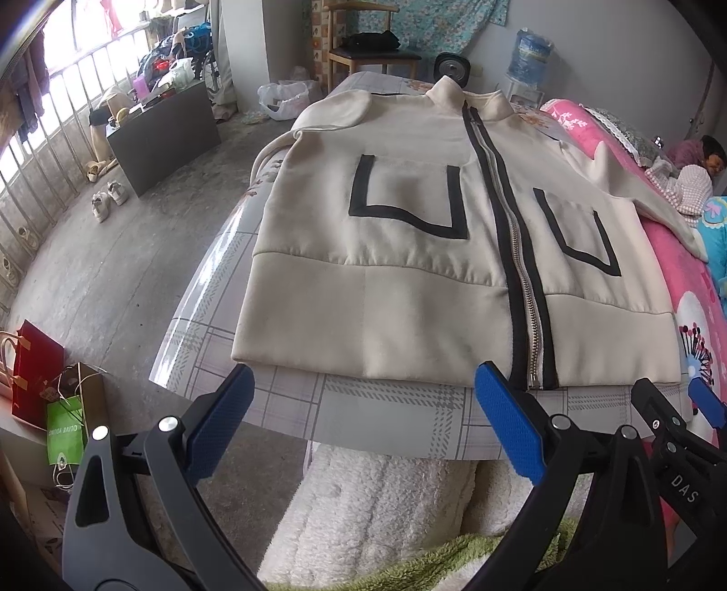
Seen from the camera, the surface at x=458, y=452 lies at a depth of 0.162 m.
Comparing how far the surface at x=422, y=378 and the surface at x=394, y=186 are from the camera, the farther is the surface at x=394, y=186.
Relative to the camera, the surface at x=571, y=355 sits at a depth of 0.188 m.
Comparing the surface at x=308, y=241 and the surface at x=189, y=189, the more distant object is the surface at x=189, y=189.
